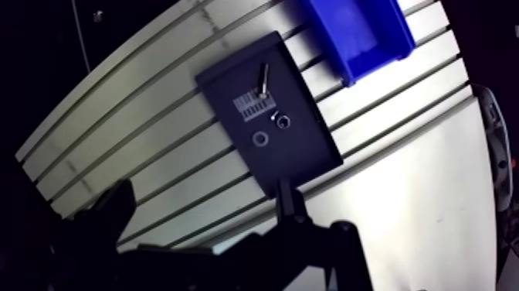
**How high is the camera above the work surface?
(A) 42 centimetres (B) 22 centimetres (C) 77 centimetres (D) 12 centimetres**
A

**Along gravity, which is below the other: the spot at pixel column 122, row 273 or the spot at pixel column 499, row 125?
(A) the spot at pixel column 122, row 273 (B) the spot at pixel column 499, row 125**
B

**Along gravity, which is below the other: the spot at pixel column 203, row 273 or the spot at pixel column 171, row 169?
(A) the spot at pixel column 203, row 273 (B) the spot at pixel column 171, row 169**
B

